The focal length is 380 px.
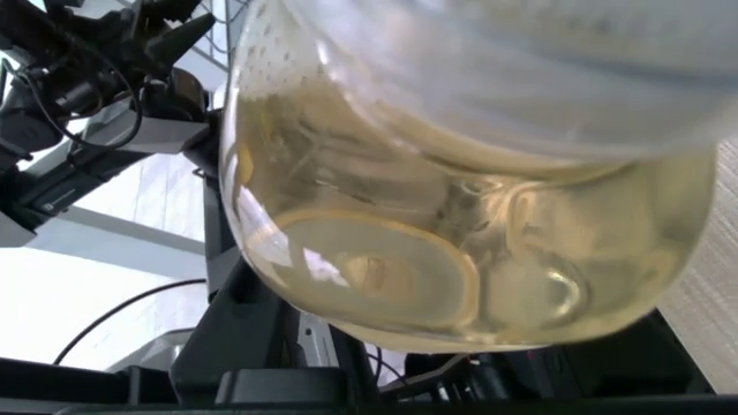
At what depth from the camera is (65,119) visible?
0.38 metres

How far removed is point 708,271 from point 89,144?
0.58 metres

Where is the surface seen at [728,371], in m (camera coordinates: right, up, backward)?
(0.233, -0.107, -0.242)

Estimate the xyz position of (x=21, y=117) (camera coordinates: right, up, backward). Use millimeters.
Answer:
(-346, 90, -370)

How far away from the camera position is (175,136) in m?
0.44

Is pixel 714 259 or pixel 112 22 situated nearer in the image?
pixel 714 259

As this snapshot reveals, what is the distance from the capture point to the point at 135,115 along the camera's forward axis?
0.40 meters

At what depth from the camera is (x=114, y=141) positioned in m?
0.41

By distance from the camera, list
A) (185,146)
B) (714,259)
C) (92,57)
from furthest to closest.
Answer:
(185,146)
(92,57)
(714,259)

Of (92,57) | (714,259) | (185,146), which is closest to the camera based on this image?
(714,259)

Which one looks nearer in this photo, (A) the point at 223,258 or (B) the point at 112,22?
(B) the point at 112,22

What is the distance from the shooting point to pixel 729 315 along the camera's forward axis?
0.25 metres

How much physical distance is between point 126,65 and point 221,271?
0.24 m

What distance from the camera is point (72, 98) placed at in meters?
0.38

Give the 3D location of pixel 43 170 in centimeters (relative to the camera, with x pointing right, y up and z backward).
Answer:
(-37.0, 4.2, -42.1)

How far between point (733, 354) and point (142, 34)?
0.54 metres

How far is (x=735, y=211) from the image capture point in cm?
26.6

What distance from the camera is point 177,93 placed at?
418 millimetres

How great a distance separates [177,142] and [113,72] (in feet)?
0.31

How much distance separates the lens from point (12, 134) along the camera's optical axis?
0.38 meters

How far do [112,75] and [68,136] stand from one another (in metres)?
0.09

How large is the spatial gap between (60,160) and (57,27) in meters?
0.15
